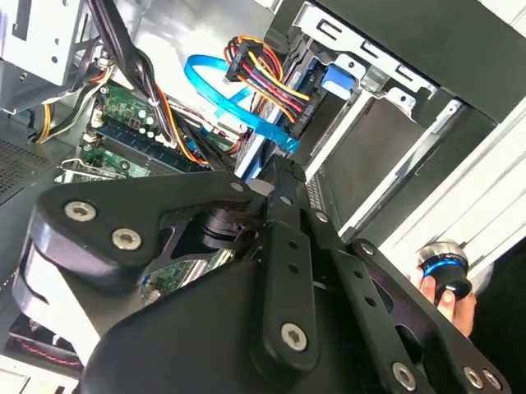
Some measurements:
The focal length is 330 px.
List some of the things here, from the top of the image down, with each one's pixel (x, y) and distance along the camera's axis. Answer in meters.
1. black cable bundle: [133, 63]; 0.239 m
2. black cable bundle: [85, 63]; 0.249 m
3. green circuit board: [120, 104]; 0.336 m
4. black cable bundle: [77, 107]; 0.336 m
5. green circuit board: [99, 158]; 0.365 m
6. black cable bundle: [219, 160]; 0.298 m

